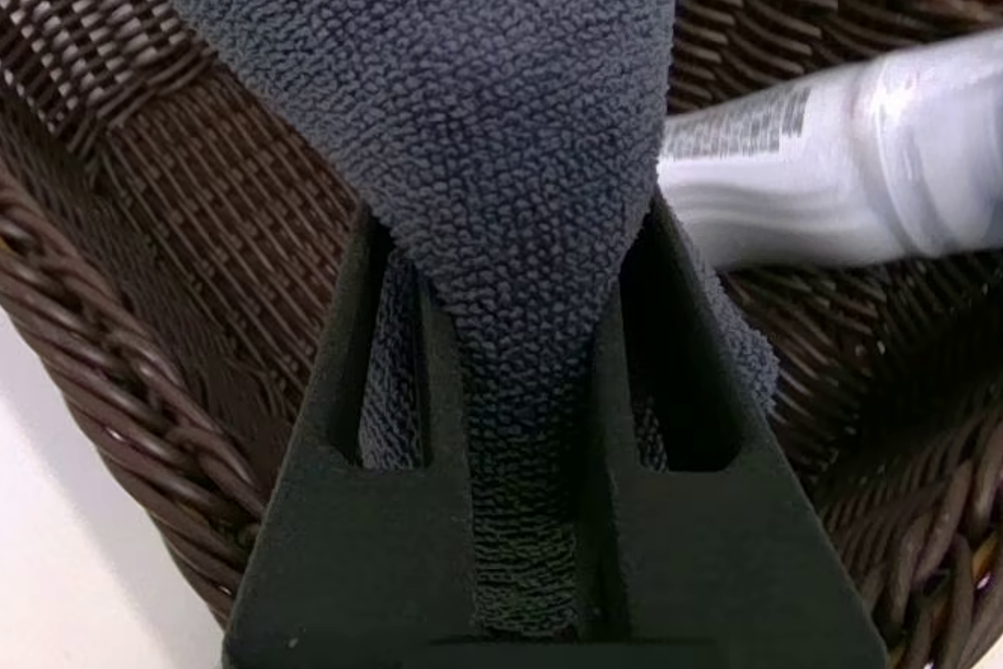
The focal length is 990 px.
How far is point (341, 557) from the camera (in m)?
0.07
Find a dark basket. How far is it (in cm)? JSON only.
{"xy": [38, 289], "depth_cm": 17.0}
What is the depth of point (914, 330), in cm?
24.3
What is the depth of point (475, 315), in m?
0.09
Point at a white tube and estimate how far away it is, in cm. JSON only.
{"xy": [917, 138], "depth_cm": 17.6}
